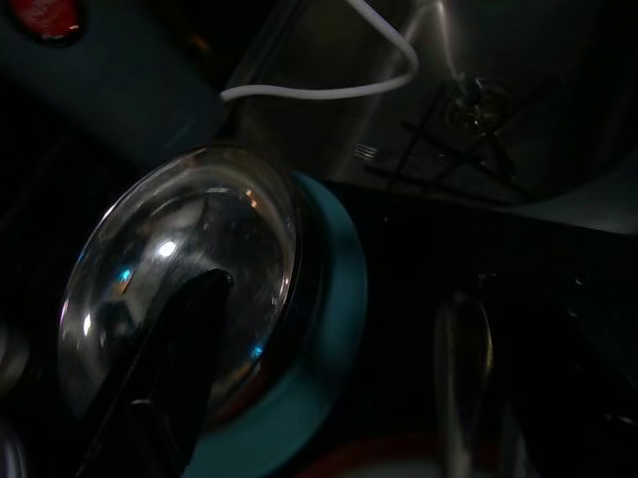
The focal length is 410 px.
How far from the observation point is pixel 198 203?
9.31 inches

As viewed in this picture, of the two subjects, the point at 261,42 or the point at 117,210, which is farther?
the point at 261,42

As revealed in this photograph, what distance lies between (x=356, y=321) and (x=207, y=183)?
118 mm

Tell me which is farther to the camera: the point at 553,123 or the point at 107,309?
the point at 553,123

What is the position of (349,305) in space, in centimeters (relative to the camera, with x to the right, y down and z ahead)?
(1.3, 3.2, 19.6)

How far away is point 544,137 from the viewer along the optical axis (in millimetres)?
434

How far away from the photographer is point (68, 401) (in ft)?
0.702

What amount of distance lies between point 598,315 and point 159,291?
0.217m

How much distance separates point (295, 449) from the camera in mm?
184

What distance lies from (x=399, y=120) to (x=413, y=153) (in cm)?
5.1

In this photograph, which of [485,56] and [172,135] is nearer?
[172,135]

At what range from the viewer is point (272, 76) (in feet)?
1.422

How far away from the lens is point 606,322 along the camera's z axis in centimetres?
18.4

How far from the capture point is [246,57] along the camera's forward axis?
1.346ft

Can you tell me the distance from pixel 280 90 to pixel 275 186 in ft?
0.684

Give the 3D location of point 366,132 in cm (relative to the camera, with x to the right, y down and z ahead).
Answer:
(5.3, -12.9, 49.9)

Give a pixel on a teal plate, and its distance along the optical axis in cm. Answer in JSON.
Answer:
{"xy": [334, 330], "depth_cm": 19.0}

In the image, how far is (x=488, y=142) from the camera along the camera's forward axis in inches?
17.87

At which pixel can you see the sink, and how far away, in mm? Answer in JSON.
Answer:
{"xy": [497, 91], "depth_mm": 478}

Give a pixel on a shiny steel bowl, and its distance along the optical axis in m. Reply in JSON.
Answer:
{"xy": [164, 224], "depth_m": 0.237}
